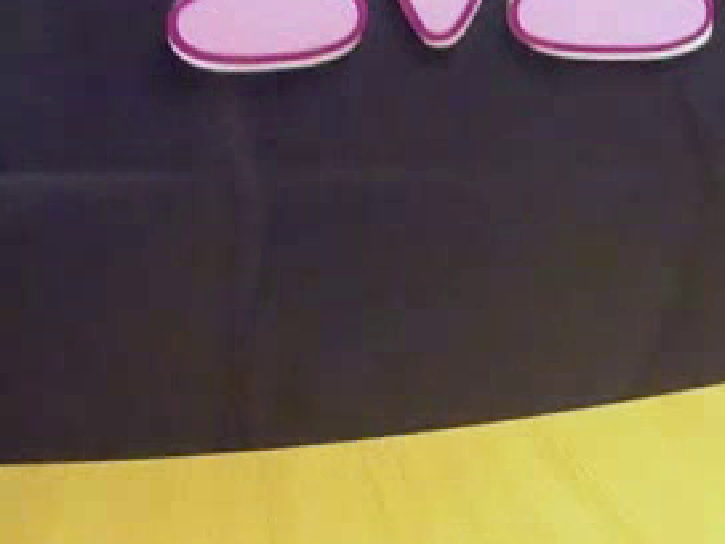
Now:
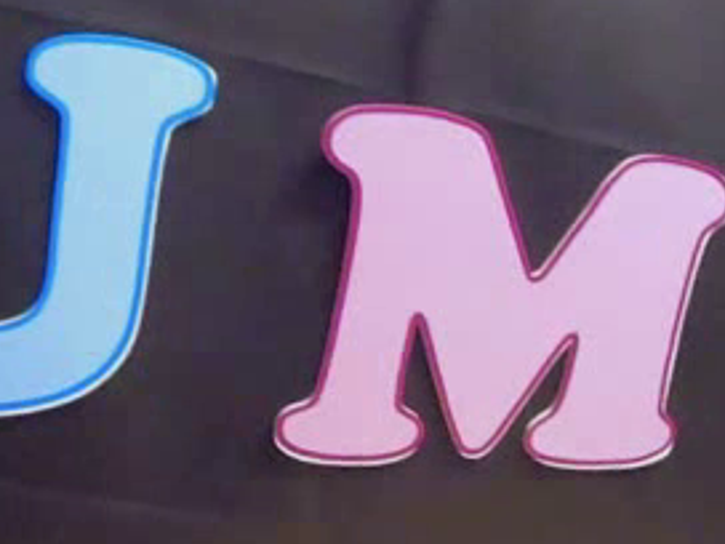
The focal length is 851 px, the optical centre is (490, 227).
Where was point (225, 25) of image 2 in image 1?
out of view
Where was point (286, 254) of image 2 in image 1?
out of view
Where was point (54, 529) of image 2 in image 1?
out of view
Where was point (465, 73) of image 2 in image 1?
out of view
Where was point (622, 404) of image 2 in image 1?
out of view
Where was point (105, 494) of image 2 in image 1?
out of view
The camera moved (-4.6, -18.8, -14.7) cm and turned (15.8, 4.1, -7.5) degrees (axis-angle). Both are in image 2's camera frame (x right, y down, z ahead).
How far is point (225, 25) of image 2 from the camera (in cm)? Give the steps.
Match in image 1: out of view, so can't triangulate
Estimated depth ≈ 56.1 cm
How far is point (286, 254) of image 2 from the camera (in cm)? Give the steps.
Match in image 1: out of view, so can't triangulate
Estimated depth ≈ 60.3 cm
